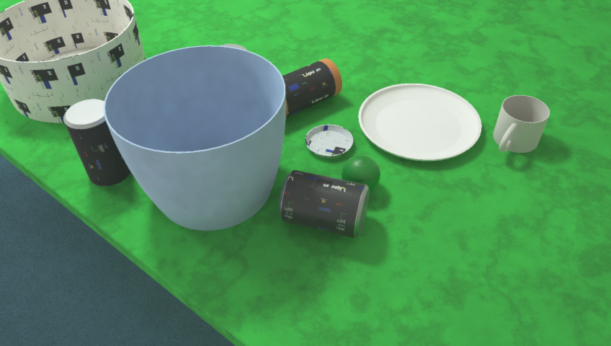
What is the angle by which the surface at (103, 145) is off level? 90°
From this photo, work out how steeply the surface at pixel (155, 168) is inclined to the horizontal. 86°
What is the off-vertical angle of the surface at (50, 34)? 1°
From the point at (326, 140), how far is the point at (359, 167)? 137 millimeters
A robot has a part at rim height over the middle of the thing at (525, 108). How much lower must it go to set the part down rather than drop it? 53 millimeters
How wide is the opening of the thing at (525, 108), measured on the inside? 69 millimeters
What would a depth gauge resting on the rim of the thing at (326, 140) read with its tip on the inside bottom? 9 millimeters
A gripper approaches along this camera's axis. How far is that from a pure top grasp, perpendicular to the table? 45°
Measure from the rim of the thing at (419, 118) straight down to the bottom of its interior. 15 millimeters
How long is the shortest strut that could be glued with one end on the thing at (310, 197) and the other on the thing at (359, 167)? 13 millimeters
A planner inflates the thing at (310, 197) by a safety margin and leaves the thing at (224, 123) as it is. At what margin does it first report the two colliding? 19 millimeters
